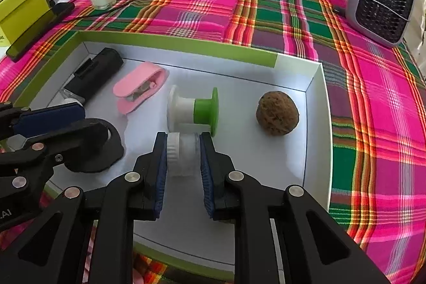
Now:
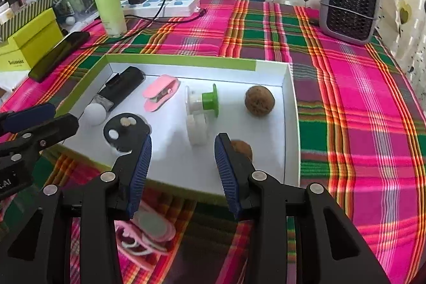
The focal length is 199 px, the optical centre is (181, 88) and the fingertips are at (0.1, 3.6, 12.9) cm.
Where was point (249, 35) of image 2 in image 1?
[263, 16]
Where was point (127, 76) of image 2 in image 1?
[103, 61]
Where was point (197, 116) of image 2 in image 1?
[184, 135]
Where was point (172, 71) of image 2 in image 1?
[159, 56]
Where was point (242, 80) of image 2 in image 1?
[254, 77]
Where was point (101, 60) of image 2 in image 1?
[73, 38]
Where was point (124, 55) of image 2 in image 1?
[101, 33]
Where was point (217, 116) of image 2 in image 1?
[214, 131]
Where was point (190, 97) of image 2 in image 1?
[176, 103]
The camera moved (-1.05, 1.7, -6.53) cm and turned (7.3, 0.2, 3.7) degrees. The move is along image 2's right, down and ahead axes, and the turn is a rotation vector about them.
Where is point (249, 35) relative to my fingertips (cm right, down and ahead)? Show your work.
Same point in image 1: (263, 16)
Lens distortion: too large to triangulate
Depth by eye ~ 31.4 cm
Right of the camera ~ 11.5 cm
Down from the camera ~ -9.0 cm
From the fingertips = (right, down, depth) - fingertips = (11.5, -9.0, 31.4) - (0.1, 3.6, 12.9) = (11.4, -12.6, 18.5) cm
Would the fingertips close on that exact spot? no
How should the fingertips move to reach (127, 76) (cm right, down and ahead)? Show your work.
Same point in image 1: (103, 61)
Lens distortion: too large to triangulate
Depth by eye ~ 24.1 cm
Right of the camera ~ -6.7 cm
Down from the camera ~ -1.5 cm
From the fingertips = (right, down, depth) - fingertips = (-6.7, -1.5, 24.1) - (0.1, 3.6, 12.9) = (-6.8, -5.1, 11.2) cm
Would the fingertips close on that exact spot? no
